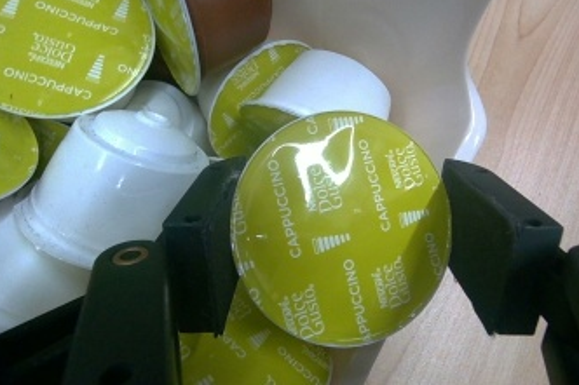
Grasp planning: width of the lid at [340, 211]? No need to be exact. Say it as you would aloud.
=> Five centimetres
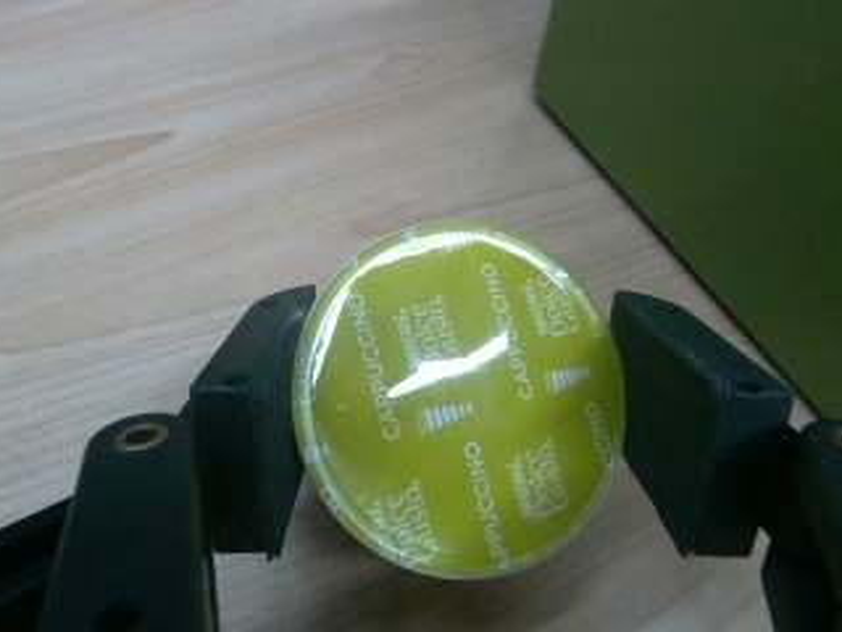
Grasp planning: width of the round yellow-green foil-topped coffee capsule? No need to be exact. Say it as you would aloud.
=> Five centimetres
